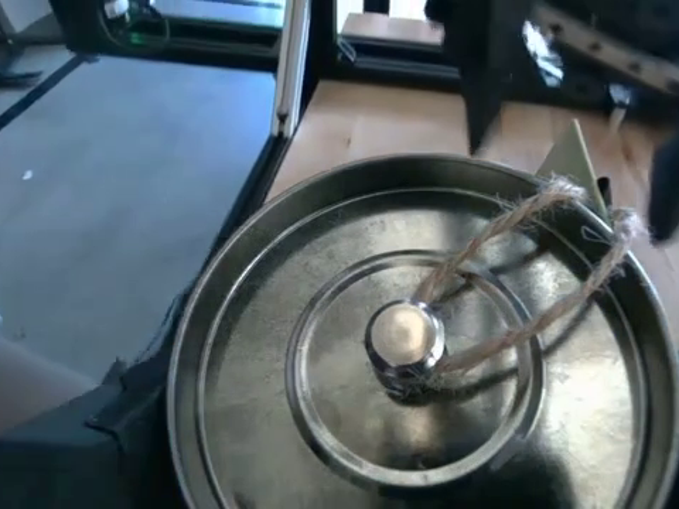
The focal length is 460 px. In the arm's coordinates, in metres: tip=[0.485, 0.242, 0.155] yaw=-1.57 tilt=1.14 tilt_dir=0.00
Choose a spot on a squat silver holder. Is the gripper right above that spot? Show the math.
Squat silver holder: pixel (406, 340)
Where the gripper would land: (418, 332)
Gap right in the image ≈ -0.006 m
Gap up in the image ≈ -0.022 m
Image right, in the arm's axes = (cos(yaw), sin(yaw)) = (cos(-1.57), sin(-1.57)) = (0.001, -1.000)
Image up, in the arm's axes = (-sin(yaw), cos(yaw)) = (1.000, 0.001)
Move = gap right × image right + gap up × image up = -0.006 × (0.001, -1.000) + (-0.022) × (1.000, 0.001) = (-0.022, 0.006) m
Target = tip + move = (0.485, 0.242) + (-0.022, 0.006) = (0.463, 0.248) m
Distance to move = √((-0.022)² + 0.006²) = 0.023 m
Lined up (within 0.02 m)? 0.023 ≥ 0.02, so no
